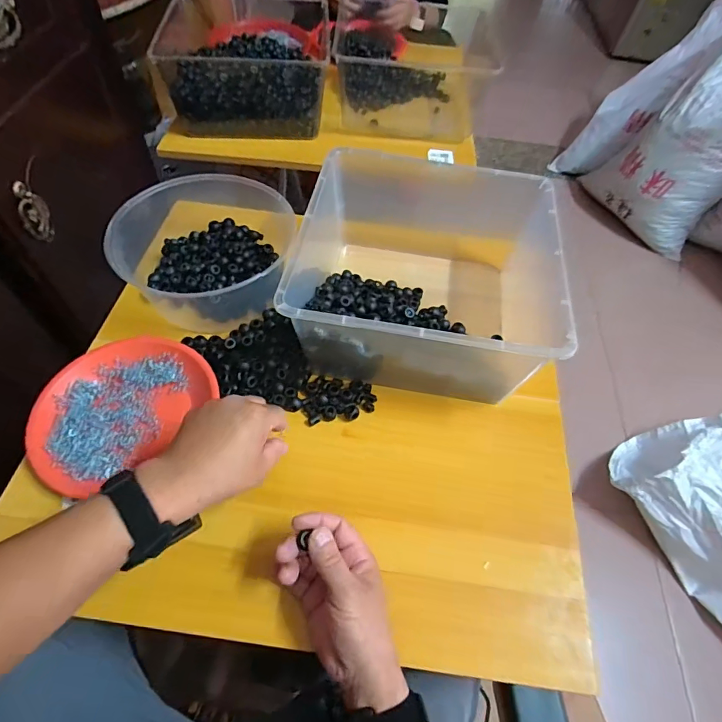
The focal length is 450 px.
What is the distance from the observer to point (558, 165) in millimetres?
1570

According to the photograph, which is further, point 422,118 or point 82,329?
point 422,118

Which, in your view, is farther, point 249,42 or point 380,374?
point 249,42

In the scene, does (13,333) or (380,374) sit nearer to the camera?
(380,374)

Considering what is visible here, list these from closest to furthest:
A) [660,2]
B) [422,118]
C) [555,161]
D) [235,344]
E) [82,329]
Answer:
[235,344] < [82,329] < [422,118] < [555,161] < [660,2]

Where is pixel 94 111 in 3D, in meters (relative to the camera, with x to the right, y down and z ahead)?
(-0.419, -0.393, 0.701)

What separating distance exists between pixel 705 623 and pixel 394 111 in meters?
1.15

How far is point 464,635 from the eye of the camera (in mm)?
484

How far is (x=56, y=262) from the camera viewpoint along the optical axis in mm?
654

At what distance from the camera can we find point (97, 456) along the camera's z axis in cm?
47.7

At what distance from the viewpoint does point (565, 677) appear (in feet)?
1.40

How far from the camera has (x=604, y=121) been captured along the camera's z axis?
4.735 feet

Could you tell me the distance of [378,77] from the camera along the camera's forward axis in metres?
0.92

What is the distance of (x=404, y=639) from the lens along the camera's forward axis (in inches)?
19.79

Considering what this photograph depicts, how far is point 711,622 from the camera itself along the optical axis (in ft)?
2.71

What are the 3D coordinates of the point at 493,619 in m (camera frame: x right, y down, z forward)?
(0.142, 0.277, 0.477)

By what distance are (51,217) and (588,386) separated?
119.4 centimetres

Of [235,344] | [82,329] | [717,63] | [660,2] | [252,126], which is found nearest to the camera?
[235,344]

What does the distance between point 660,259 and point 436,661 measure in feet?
4.45

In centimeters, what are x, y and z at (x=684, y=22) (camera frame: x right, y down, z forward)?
(131.4, -137.6, 181.2)

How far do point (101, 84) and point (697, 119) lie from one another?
4.477 feet

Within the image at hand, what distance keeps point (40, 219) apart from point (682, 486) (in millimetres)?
1130

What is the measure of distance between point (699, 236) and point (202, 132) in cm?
140.9
